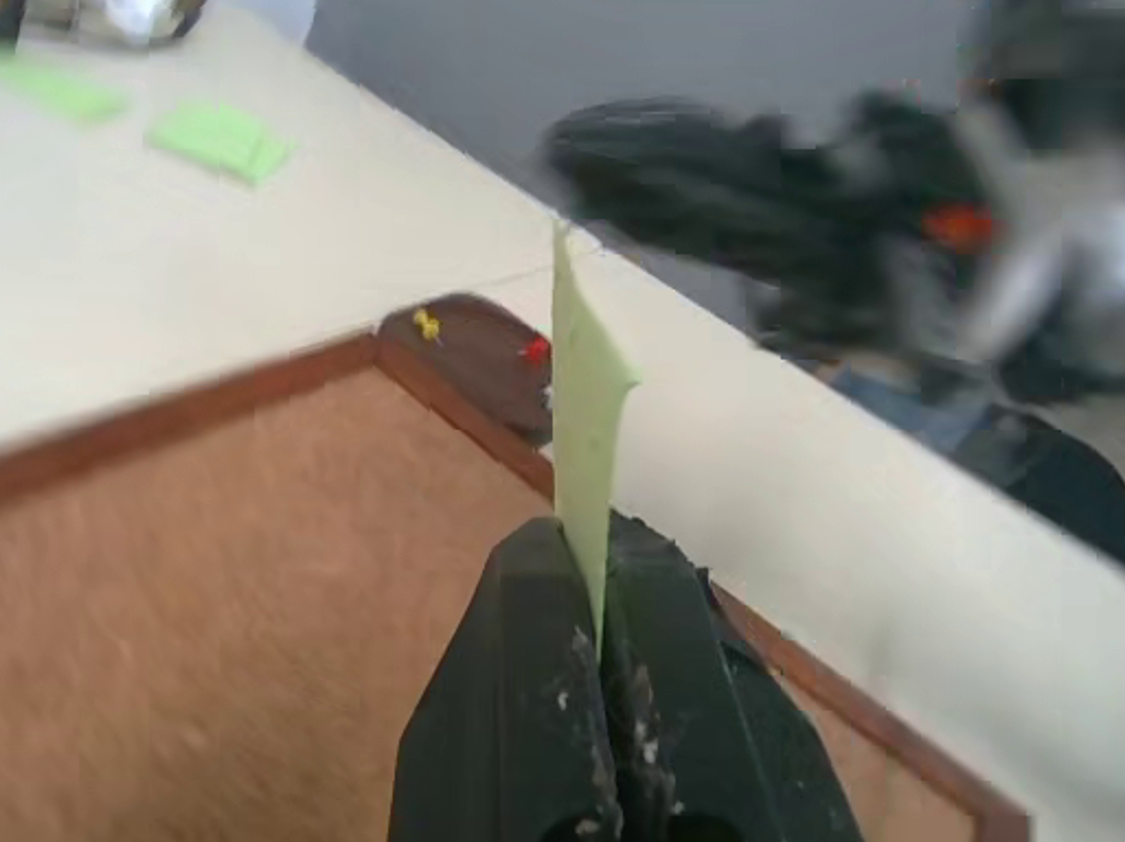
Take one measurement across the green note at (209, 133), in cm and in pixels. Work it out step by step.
Actual size ≈ 7.2 cm
Edge pixels: (168, 116), (281, 163)
Apparent size = √((281 − 168)² + (163 − 116)²) = 122 px
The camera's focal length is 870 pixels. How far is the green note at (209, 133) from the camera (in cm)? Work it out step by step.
Depth = focal length × actual size / apparent size = 870 × 7.2 / 122 = 51.3 cm
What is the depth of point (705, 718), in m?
0.06
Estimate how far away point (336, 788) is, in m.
0.20
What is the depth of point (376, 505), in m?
0.28
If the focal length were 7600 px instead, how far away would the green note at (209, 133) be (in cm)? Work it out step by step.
Depth = focal length × actual size / apparent size = 7600 × 7.2 / 122 = 448.5 cm
